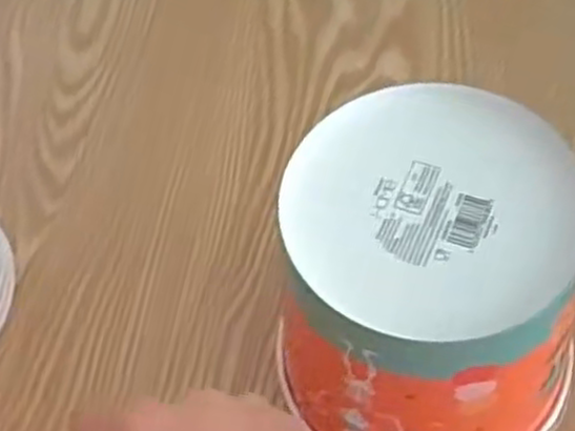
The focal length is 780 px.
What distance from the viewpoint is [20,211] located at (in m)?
0.515

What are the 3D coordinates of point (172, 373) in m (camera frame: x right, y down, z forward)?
(-0.063, 0.089, 0.443)

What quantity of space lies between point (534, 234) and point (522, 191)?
2.2 cm

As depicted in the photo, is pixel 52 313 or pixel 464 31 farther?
pixel 464 31

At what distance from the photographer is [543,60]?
55.3 centimetres

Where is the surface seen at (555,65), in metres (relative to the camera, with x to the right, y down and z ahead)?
(0.190, -0.106, 0.549)

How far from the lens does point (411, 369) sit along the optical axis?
29.9 centimetres

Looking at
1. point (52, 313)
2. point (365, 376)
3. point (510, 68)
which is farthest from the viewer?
point (510, 68)

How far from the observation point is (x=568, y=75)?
542mm

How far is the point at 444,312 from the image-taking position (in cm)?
29.7

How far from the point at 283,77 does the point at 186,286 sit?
0.570 ft

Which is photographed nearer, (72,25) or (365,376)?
(365,376)

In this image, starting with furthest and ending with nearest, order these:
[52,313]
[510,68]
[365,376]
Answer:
1. [510,68]
2. [52,313]
3. [365,376]

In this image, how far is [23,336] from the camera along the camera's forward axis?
46.5 centimetres

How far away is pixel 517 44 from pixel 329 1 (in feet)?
0.461

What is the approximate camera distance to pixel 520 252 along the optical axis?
30.6cm

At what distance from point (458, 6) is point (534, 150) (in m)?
0.284

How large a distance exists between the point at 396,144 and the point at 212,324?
0.172 m

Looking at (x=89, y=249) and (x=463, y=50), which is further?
(x=463, y=50)

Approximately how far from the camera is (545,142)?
0.330 m

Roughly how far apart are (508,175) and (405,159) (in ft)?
0.148

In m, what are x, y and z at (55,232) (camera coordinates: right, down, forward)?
(-0.137, 0.013, 0.502)

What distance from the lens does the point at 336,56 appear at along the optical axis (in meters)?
0.572
